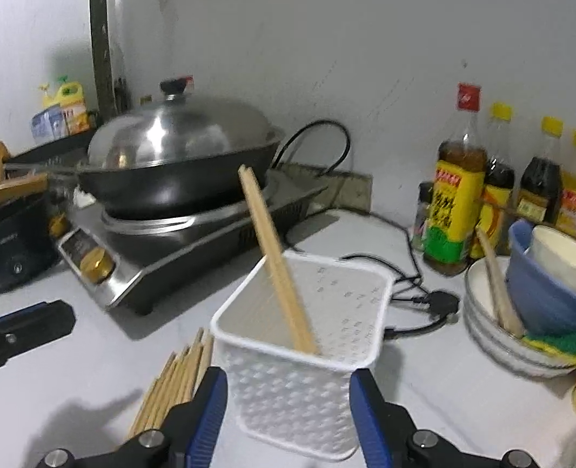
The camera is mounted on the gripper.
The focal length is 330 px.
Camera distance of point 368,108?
About 0.549 m from the camera.
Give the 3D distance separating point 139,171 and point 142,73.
roughly 0.792 m
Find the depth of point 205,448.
Its depth is about 0.075 m.
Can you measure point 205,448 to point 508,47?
0.565 m or so.
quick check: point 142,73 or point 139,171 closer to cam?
Should be point 139,171.
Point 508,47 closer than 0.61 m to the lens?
yes
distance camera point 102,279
Its depth is about 0.322 m.
